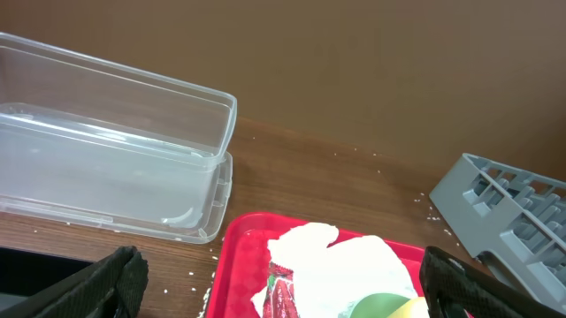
[INFO] the red tray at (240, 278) sideways distance from gripper: Left: 4.2 centimetres
[INFO] the red tray offset from the gripper tips along pointing direction: 13.2 centimetres
